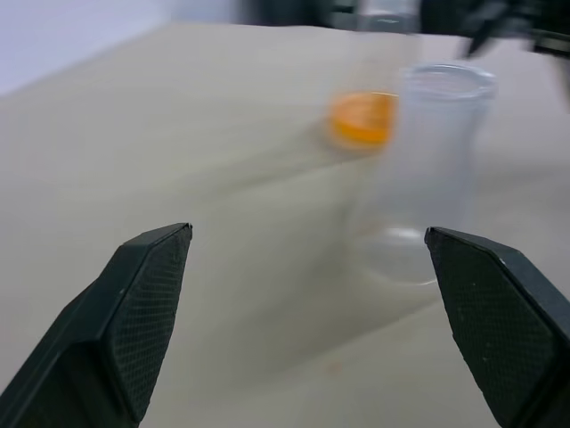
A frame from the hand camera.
sensor-to-pixel [519, 290] distance:
6 cm
depth to pixel [502, 414]:
7 cm
depth reading for pixel [512, 376]:
6 cm
